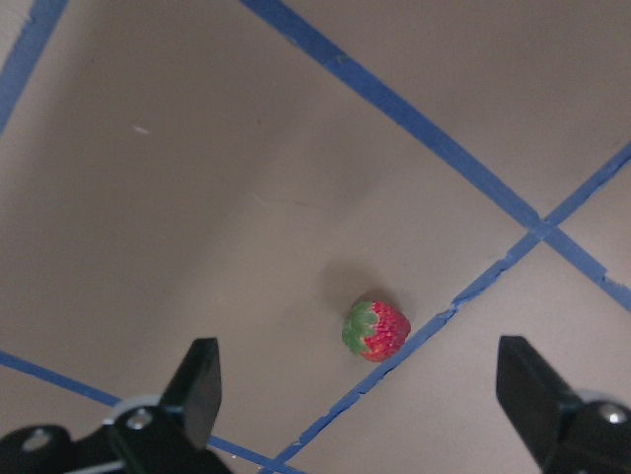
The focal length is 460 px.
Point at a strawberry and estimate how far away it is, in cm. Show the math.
Pixel: (376, 331)
Endpoints: (348, 317), (403, 345)
Span in pixels = √((403 − 348)² + (345 − 317)²) = 62 px
Actual span ≈ 3.1 cm
Depth = focal length × actual span / span in pixels = 460 × 3.1 / 62 = 23.0 cm
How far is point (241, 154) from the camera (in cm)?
20.7
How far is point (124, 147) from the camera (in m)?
0.201
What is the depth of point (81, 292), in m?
0.237
